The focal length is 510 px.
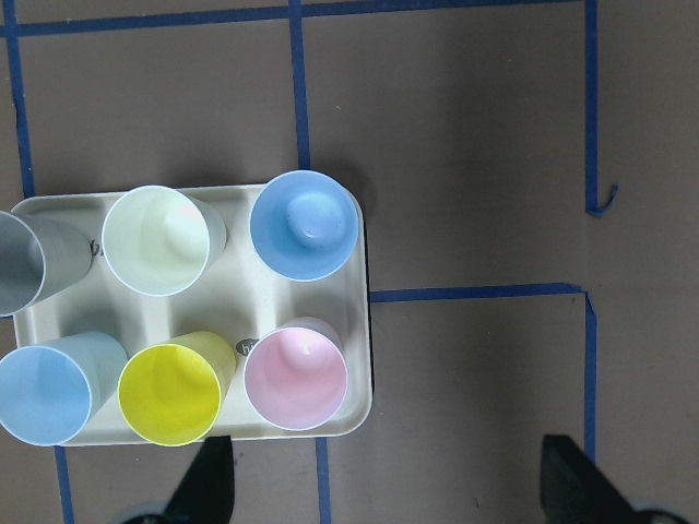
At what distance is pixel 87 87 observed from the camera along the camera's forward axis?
42.0cm

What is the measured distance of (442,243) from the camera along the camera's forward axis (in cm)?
43.3

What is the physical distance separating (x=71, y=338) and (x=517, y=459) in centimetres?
39.1

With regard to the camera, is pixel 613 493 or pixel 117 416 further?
pixel 117 416

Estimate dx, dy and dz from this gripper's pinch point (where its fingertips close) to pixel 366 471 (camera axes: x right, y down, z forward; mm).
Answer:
(0, 130, 299)

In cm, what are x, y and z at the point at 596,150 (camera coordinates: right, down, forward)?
(20.3, -9.5, 42.0)

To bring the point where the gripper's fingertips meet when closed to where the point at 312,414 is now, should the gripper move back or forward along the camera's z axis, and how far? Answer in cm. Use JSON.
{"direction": "forward", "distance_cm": 22.5}

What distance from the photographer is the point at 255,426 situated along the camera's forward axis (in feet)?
1.486

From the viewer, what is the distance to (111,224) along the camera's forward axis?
0.355m

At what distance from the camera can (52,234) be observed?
0.376 meters

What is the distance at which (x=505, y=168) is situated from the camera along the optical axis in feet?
1.389

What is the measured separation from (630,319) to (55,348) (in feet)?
1.505

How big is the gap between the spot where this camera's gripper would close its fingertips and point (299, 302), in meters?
0.287

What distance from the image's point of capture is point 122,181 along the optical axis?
1.409 ft

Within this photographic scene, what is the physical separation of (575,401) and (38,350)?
0.446 m

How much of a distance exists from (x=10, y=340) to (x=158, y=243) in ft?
0.569

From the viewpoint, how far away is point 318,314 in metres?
0.441

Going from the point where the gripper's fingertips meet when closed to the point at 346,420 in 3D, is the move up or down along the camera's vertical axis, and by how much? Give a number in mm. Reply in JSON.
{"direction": "down", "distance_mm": 82}

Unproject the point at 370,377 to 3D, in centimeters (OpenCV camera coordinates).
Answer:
(1.6, 9.7, 43.7)

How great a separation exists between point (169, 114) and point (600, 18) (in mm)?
360

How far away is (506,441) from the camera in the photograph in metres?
0.453

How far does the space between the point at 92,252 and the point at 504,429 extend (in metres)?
0.392

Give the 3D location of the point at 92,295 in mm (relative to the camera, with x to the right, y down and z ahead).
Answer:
(-226, 27, 439)

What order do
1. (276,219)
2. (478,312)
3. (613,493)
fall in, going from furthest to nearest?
(478,312), (276,219), (613,493)

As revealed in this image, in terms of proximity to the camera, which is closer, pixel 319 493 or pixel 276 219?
pixel 276 219

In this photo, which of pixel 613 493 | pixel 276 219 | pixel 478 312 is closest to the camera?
pixel 613 493

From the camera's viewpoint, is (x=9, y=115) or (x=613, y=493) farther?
(x=9, y=115)
